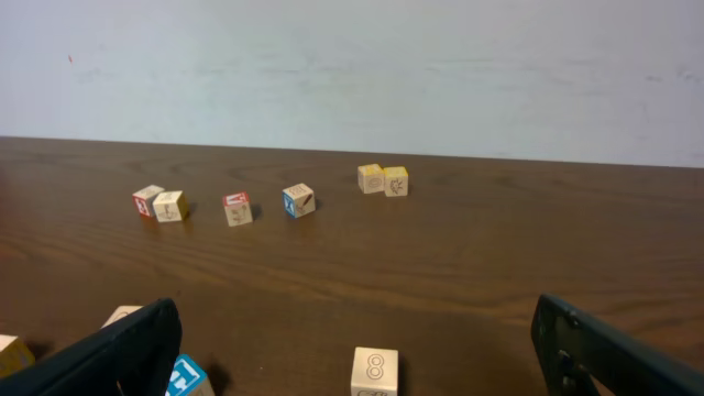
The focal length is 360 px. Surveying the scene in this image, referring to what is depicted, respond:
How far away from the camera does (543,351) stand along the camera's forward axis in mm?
90

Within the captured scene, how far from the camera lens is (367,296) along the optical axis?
0.334 meters

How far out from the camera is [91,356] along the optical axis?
65 mm

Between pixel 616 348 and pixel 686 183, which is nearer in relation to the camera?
pixel 616 348

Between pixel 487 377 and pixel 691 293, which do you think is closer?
pixel 487 377

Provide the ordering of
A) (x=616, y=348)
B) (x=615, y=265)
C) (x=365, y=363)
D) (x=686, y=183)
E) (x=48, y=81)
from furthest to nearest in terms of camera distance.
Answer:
(x=48, y=81), (x=686, y=183), (x=615, y=265), (x=365, y=363), (x=616, y=348)

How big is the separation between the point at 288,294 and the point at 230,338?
6.5cm

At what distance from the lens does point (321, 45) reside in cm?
53.8

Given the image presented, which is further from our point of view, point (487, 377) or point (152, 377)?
point (487, 377)

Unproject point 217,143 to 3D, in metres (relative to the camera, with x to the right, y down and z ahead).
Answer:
(-0.247, -0.100, 0.669)

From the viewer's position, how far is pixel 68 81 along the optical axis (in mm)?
671

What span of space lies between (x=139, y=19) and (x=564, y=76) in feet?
2.171

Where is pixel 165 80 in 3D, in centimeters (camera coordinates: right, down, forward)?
(-32.2, -20.4, 62.4)

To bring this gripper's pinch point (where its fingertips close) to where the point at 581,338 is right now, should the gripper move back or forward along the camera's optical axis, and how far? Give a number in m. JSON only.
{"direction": "back", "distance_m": 0.019}

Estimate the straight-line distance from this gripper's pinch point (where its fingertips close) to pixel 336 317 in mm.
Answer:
233

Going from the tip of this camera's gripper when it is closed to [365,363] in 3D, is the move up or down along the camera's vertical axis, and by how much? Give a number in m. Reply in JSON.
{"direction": "down", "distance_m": 0.079}

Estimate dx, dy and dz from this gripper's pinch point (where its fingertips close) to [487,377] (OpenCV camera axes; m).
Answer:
(0.102, 0.097, 0.164)

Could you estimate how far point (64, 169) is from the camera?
24.90 inches

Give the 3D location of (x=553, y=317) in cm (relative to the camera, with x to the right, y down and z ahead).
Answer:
(5.0, 2.9, 8.6)

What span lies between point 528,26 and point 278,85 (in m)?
0.374

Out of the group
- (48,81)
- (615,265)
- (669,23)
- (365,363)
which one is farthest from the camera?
(48,81)

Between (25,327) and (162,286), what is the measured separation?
4.50 inches

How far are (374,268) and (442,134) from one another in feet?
0.954

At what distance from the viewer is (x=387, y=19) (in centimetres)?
50.1

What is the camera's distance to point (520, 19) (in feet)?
1.538

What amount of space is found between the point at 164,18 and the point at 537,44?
0.565 metres

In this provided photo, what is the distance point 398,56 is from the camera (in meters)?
0.522
